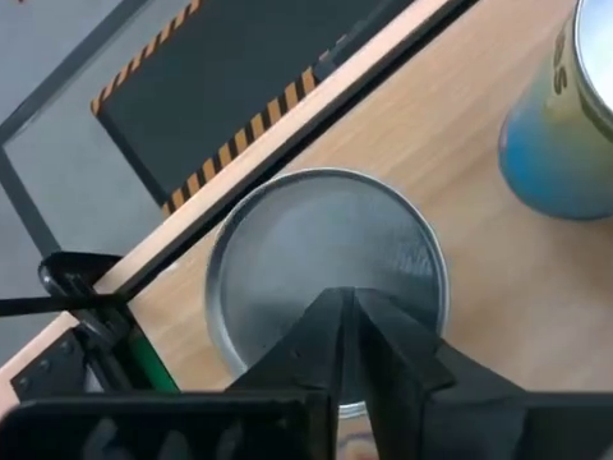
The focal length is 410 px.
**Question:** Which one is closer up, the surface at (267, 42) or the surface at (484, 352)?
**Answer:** the surface at (484, 352)

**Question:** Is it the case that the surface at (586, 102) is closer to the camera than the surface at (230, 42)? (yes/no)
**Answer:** yes

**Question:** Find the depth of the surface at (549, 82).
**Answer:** about 0.128 m

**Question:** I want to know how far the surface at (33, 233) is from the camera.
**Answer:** about 1.309 m

